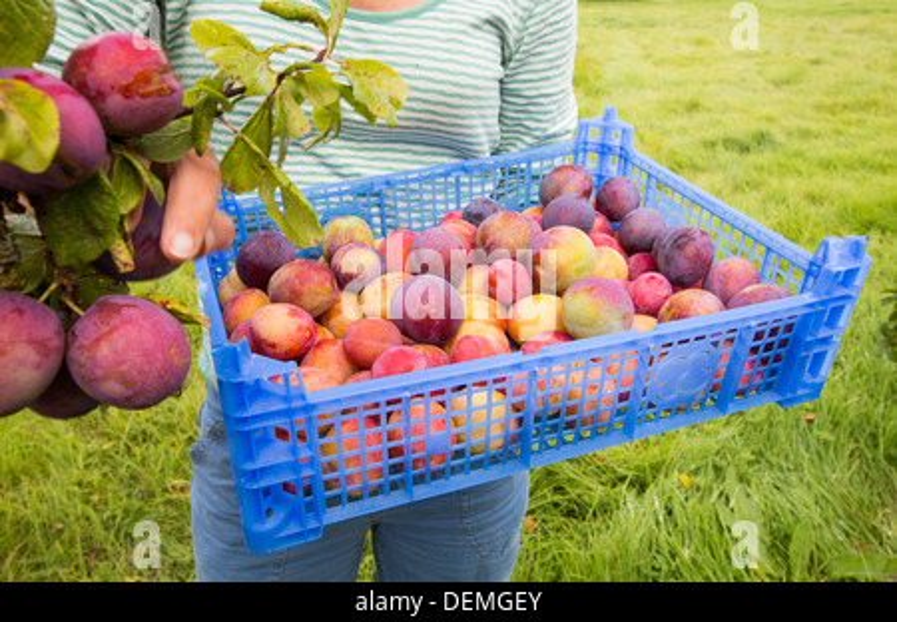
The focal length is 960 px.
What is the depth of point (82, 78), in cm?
45.2
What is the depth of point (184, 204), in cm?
50.1
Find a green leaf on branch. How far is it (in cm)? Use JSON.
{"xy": [82, 220], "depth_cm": 44.7}
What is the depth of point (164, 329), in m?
0.509
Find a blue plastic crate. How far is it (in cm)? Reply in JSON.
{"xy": [543, 383], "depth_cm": 67.7}
